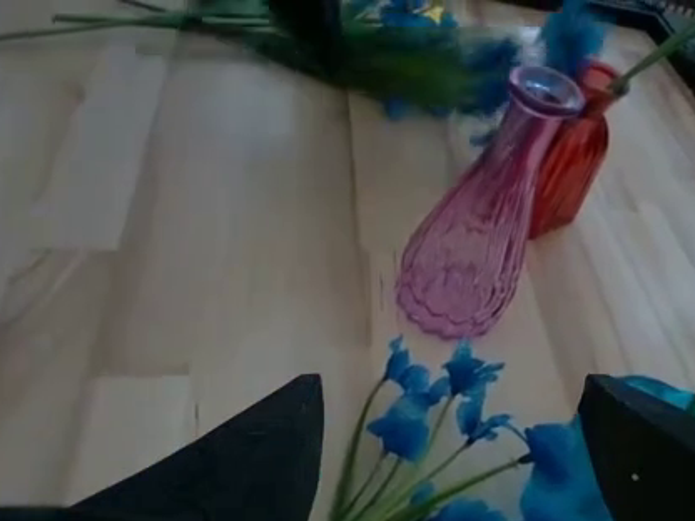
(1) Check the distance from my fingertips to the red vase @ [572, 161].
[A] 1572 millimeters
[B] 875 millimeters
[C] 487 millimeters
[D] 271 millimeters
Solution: D
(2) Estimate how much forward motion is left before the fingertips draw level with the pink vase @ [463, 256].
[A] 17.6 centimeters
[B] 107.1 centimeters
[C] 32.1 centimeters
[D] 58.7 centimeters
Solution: A
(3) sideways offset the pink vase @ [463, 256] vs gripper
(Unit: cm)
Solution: Right 1.8 centimeters
